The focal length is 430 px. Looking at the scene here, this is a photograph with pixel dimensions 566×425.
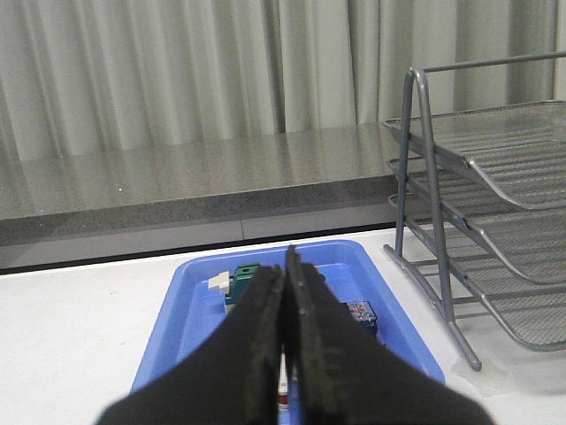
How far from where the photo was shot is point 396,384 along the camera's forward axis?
6.4 cm

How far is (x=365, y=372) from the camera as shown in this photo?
0.07 metres

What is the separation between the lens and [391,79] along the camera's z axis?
131.5cm

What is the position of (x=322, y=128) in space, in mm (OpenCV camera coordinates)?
(118, -196, 1329)

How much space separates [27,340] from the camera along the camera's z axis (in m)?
0.54

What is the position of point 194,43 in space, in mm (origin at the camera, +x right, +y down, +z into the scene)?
(-263, -436, 1276)

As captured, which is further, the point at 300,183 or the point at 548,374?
the point at 300,183

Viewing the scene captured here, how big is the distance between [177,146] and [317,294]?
1.26 m

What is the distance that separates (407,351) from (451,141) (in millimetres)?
341

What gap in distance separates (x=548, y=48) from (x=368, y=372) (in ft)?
5.00

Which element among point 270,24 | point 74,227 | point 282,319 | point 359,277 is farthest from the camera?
point 270,24

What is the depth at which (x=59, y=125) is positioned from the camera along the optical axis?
1.30 meters

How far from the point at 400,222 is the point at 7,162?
124.7cm

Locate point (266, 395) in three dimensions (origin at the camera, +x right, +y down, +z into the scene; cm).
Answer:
(-0.3, 3.3, 7.2)

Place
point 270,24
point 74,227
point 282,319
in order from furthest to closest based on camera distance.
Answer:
point 270,24, point 74,227, point 282,319

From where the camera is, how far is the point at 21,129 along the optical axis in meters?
1.28

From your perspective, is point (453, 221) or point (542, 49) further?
point (542, 49)

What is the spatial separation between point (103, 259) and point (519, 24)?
1295 millimetres

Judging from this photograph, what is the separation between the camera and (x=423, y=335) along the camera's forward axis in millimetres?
465

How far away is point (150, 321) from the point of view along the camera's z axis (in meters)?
0.55

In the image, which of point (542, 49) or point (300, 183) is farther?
point (542, 49)

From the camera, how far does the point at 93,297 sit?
2.055ft

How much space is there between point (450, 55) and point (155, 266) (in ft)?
3.47
